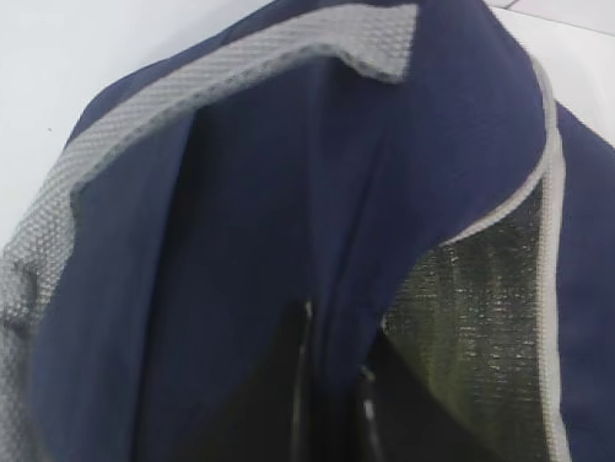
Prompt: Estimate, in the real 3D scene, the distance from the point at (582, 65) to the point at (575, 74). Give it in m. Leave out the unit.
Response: 0.015

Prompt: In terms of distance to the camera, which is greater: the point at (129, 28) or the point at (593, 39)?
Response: point at (593, 39)

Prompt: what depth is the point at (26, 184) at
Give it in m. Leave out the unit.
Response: 0.317

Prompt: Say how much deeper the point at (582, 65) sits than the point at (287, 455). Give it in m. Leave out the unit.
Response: 0.460

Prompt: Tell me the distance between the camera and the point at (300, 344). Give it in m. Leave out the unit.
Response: 0.098

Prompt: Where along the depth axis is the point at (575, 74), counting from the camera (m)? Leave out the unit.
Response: 0.524

